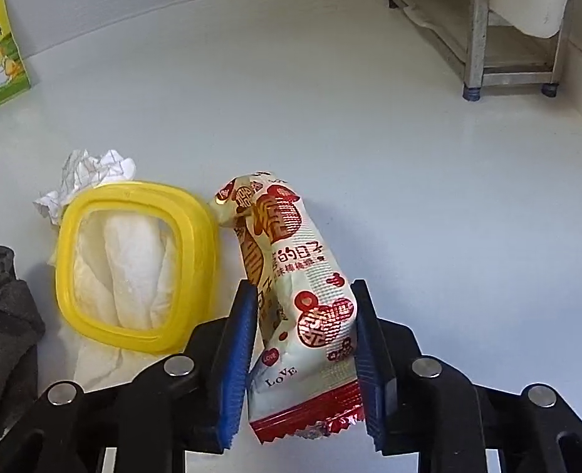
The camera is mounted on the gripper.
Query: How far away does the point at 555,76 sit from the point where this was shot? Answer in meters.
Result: 0.212 meters, roughly.
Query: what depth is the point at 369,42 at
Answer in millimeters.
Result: Roughly 311 millimeters.
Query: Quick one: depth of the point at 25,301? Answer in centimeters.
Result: Close to 15.8 centimeters.
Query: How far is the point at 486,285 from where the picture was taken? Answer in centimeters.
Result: It's about 15.0 centimeters away.
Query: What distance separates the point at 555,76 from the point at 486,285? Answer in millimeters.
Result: Close to 183 millimeters.
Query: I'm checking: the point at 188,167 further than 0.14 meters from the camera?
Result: Yes.
